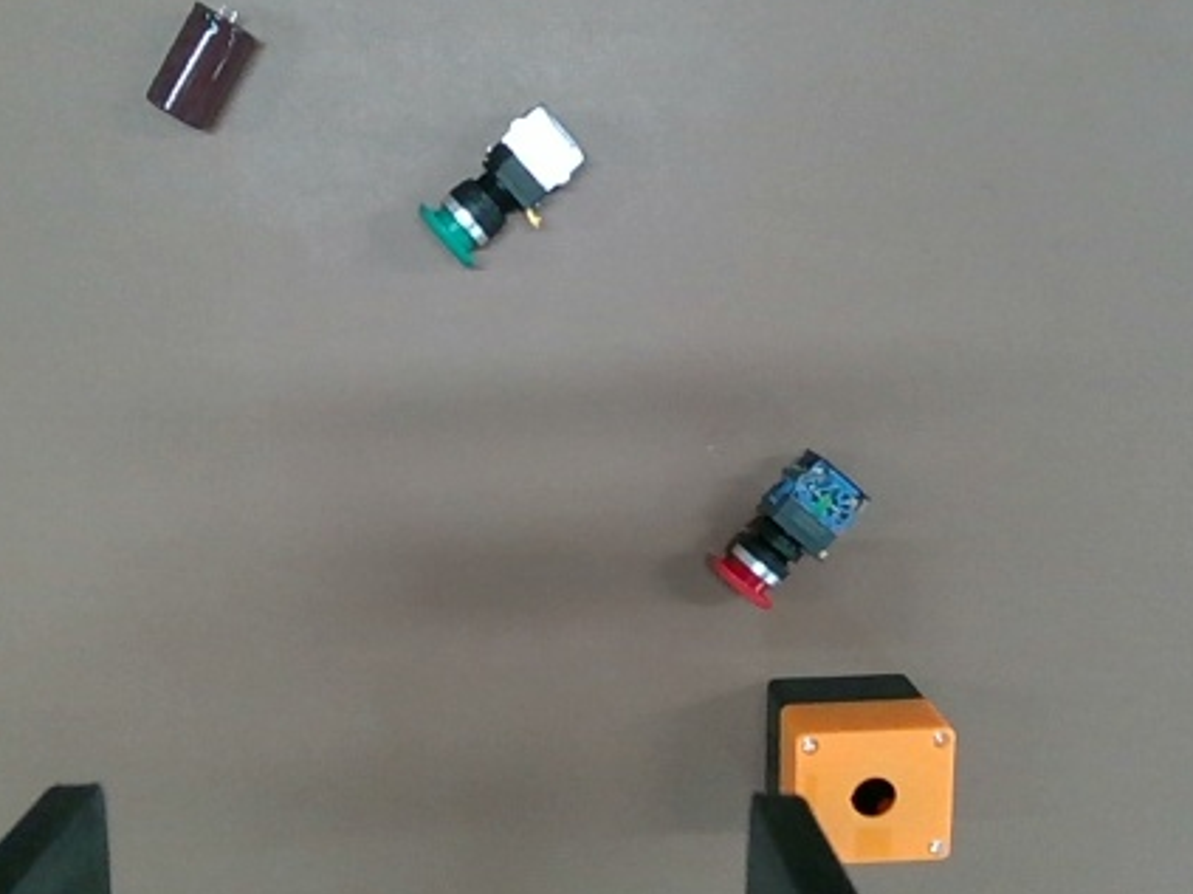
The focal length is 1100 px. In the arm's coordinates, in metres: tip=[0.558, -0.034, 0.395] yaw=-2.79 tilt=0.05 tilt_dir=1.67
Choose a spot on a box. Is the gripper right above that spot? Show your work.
Box: pixel (867, 768)
Spot straight below the gripper: (489, 409)
Error right in the picture ≈ 0.182 m
Error up in the picture ≈ -0.171 m
Picture right, in the arm's axes = (cos(yaw), sin(yaw)) = (cos(-2.79), sin(-2.79)) = (-0.939, -0.344)
Picture up, in the arm's axes = (-sin(yaw), cos(yaw)) = (0.344, -0.939)
Move = error right × picture right + error up × picture up = 0.182 × (-0.939, -0.344) + (-0.171) × (0.344, -0.939) = (-0.230, 0.098) m
New position = tip + move = (0.558, -0.034) + (-0.230, 0.098) = (0.328, 0.064) m
Length of the move = √((-0.230)² + 0.098²) = 0.250 m
Lined up (within 0.02 m)? 0.250 ≥ 0.02, so no
